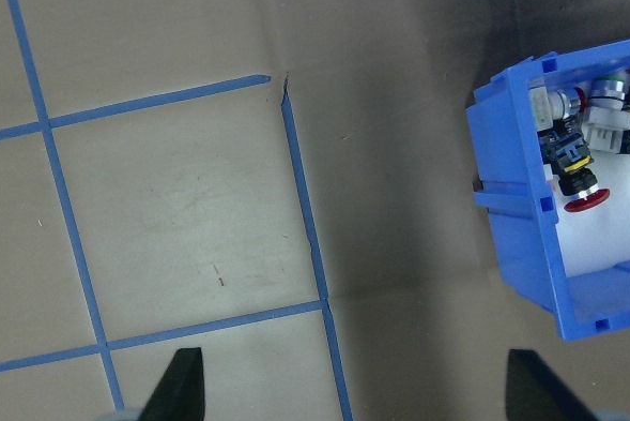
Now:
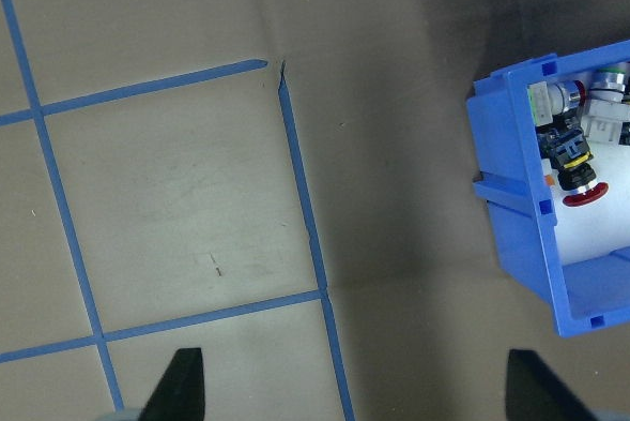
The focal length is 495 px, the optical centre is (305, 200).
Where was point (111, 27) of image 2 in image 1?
[119, 42]
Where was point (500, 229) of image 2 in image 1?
[498, 242]
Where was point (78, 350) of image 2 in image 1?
[82, 359]
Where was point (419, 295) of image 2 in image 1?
[419, 306]
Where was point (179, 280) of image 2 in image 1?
[182, 289]
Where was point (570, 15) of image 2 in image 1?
[567, 33]
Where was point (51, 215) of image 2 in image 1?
[58, 226]
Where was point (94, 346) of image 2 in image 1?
[98, 355]
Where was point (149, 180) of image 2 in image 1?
[154, 191]
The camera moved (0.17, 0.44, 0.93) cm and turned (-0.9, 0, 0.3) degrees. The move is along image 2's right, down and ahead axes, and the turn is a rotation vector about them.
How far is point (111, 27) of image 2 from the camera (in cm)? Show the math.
Match in image 1: (119, 42)
Lens distortion: small
Corrected for the turn = (119, 42) rotated by (0.9, 0, -0.3) degrees = (117, 34)
Shift in y = 34 - 27 = 7 px, too small to triangulate
Depth by eye ≈ 47.1 cm
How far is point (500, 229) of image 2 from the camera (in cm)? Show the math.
Match in image 1: (498, 242)
Lens distortion: small
Corrected for the turn = (498, 242) rotated by (0.9, 0, -0.3) degrees = (498, 233)
Shift in y = 233 - 229 = 4 px, too small to triangulate
Depth by eye ≈ 47.7 cm
